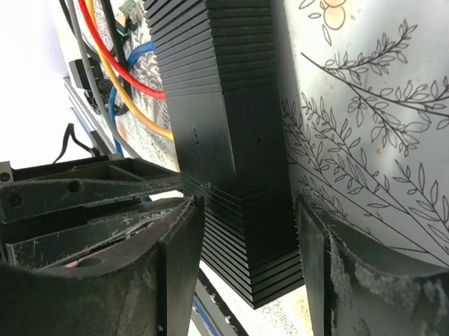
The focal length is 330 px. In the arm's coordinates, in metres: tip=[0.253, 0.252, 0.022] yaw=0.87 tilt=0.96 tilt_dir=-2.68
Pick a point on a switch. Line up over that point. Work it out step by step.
Switch: at (239, 164)
Spot straight below the gripper: (250, 200)
Error right in the image ~ 0.005 m (measured parallel to the ground, though from here the point appears left of the landing spot)
Error up in the image ~ 0.025 m
Image right, in the arm's axes = (cos(yaw), sin(yaw)) = (cos(0.87), sin(0.87)) = (0.645, 0.764)
Image up, in the arm's axes = (-sin(yaw), cos(yaw)) = (-0.764, 0.645)
Move = error right * image right + error up * image up = 0.005 * (0.645, 0.764) + 0.025 * (-0.764, 0.645) = (-0.016, 0.020) m
Target = tip + move = (0.253, 0.252) + (-0.016, 0.020) = (0.237, 0.272) m
Length of the move = sqrt((-0.016)**2 + 0.020**2) = 0.026 m
Lined up to begin with (within 0.02 m)? 0.026 >= 0.02, so no
